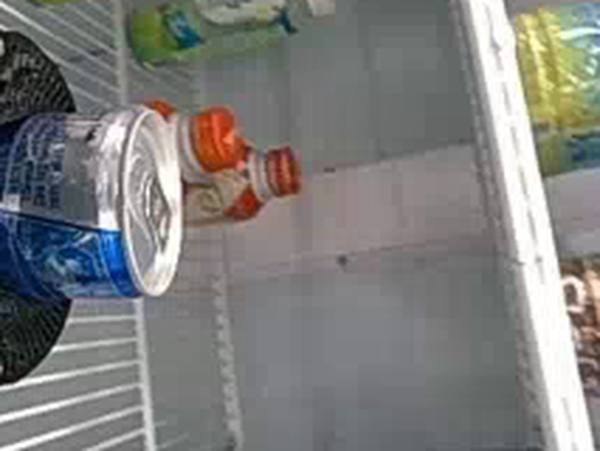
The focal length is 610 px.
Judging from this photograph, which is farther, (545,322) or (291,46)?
(291,46)

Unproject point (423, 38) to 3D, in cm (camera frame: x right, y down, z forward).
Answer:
(12.2, -18.7, 61.0)

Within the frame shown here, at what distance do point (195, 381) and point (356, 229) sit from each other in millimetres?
227

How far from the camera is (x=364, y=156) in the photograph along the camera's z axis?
62.0 centimetres

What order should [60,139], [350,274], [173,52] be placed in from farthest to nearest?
1. [350,274]
2. [173,52]
3. [60,139]

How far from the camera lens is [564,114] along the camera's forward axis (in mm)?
292

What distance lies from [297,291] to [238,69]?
10.09 inches

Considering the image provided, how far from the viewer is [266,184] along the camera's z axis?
18.66 inches

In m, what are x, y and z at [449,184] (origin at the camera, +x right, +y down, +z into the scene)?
(0.138, -0.039, 0.578)

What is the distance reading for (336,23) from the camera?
641 mm

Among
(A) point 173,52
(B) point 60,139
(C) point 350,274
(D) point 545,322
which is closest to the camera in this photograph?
(B) point 60,139

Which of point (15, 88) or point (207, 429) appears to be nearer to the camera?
point (15, 88)

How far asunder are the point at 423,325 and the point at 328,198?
15.2 centimetres

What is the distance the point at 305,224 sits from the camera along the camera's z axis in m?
0.617

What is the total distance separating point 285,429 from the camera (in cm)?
60.4

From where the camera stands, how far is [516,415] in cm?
54.5

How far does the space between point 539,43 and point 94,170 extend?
0.228 metres

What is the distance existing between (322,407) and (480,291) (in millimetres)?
185

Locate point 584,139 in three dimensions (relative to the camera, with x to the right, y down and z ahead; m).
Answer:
(0.180, -0.055, 0.396)

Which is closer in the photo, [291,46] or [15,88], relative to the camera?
[15,88]

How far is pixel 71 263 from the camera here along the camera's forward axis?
136 mm

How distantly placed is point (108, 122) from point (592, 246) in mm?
492

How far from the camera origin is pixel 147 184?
157mm
